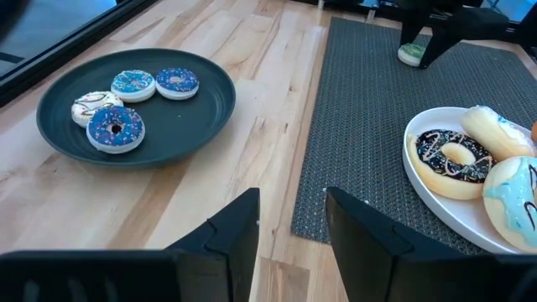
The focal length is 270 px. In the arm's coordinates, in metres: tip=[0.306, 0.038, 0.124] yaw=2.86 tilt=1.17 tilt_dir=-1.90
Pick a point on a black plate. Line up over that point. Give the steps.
Black plate: pixel (210, 126)
Where the gripper would land: below the picture
Error right in the picture ≈ -0.065 m
Error up in the picture ≈ 0.168 m
Picture right, in the arm's axes = (cos(yaw), sin(yaw)) = (cos(2.86), sin(2.86)) = (-0.961, 0.278)
Picture up, in the arm's axes = (-sin(yaw), cos(yaw)) = (-0.278, -0.961)
Move = error right * picture right + error up * picture up = -0.065 * (-0.961, 0.278) + 0.168 * (-0.278, -0.961) = (0.016, -0.180) m
New position = tip + move = (0.306, 0.038) + (0.016, -0.180) = (0.322, -0.142) m
Length of the move = sqrt(0.016^2 + (-0.180)^2) = 0.181 m
Lined up already (within 0.02 m)? 0.181 >= 0.02, so no
